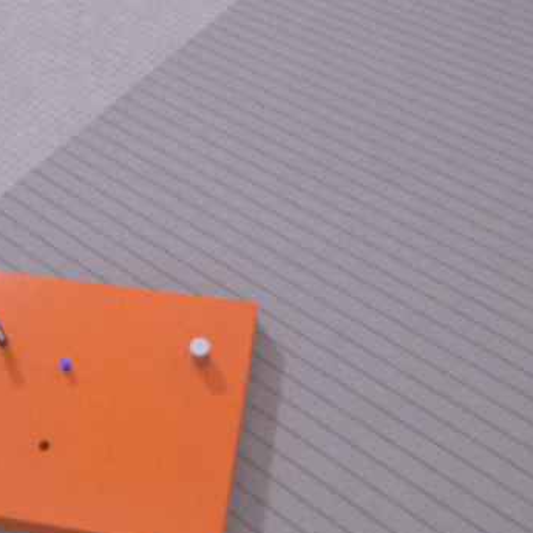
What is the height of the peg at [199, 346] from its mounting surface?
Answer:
0.5 in
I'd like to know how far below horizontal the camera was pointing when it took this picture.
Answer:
54 degrees
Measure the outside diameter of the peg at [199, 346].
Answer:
0.4 in
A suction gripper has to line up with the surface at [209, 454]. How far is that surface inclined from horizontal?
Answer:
0 degrees
